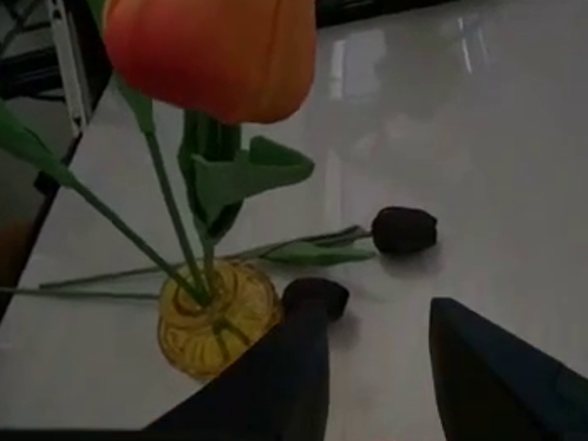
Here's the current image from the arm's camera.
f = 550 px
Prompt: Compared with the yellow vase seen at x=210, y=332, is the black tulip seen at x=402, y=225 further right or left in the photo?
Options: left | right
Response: right

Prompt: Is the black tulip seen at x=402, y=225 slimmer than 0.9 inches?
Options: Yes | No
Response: No

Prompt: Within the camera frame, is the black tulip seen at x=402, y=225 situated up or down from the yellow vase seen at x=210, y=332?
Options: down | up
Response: up

